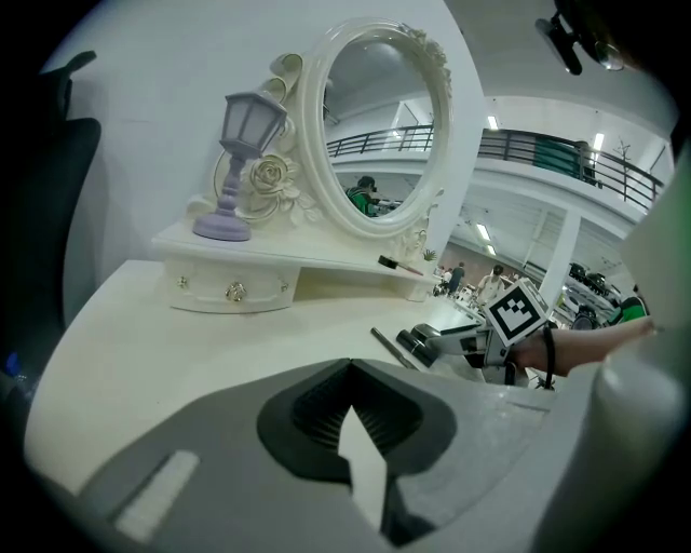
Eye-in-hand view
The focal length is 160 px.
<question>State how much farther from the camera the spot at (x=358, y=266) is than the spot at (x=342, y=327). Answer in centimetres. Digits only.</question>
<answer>4.1</answer>
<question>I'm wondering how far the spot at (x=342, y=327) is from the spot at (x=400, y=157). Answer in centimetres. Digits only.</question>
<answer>406.0</answer>
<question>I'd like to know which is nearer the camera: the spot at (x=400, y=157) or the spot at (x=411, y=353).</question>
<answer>spot at (x=411, y=353)</answer>
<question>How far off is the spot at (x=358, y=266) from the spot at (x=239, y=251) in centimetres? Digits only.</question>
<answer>19.5</answer>
